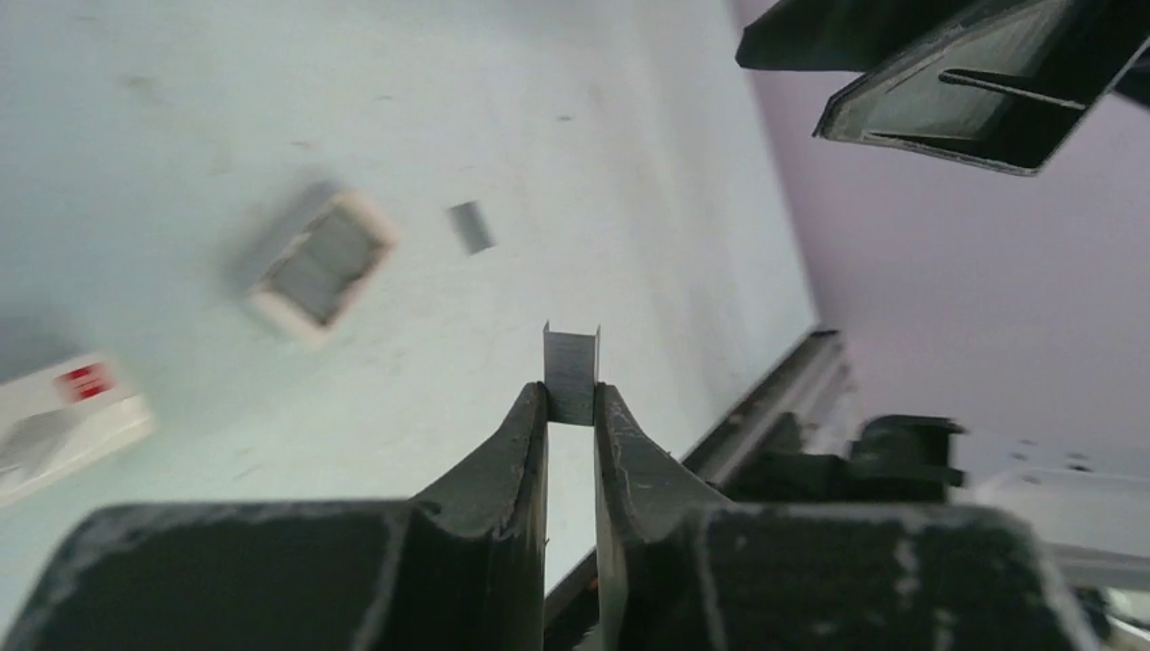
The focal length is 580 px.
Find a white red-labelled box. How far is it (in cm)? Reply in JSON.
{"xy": [68, 414], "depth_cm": 15.8}
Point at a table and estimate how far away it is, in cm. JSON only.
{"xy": [597, 231], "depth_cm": 39.0}
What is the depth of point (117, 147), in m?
0.19
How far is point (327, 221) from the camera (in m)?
0.24
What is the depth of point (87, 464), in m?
0.16
